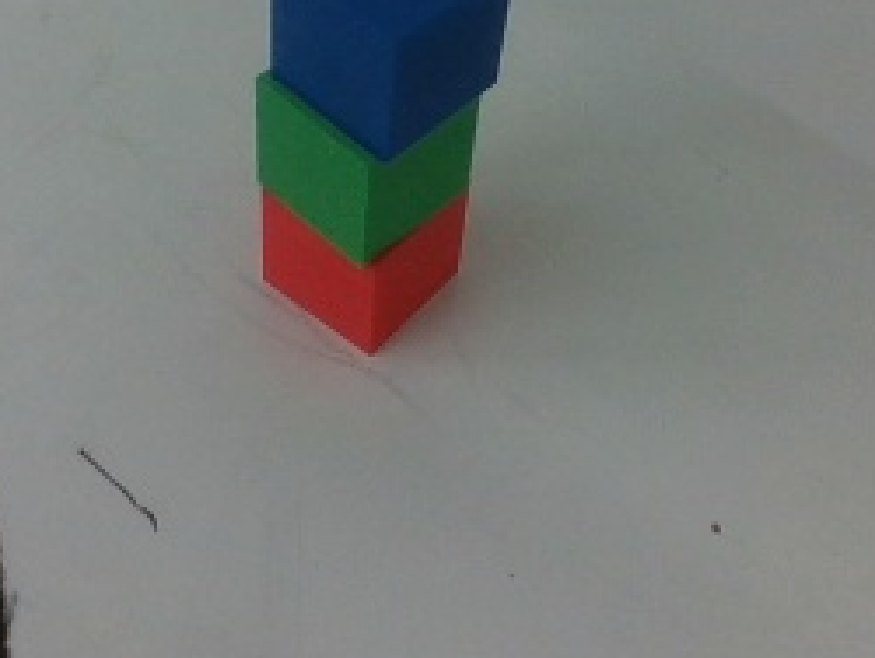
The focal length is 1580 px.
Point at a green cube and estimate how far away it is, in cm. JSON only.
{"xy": [358, 197], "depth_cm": 48.1}
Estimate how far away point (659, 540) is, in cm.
50.5
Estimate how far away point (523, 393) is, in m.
0.536
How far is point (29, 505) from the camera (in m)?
0.499
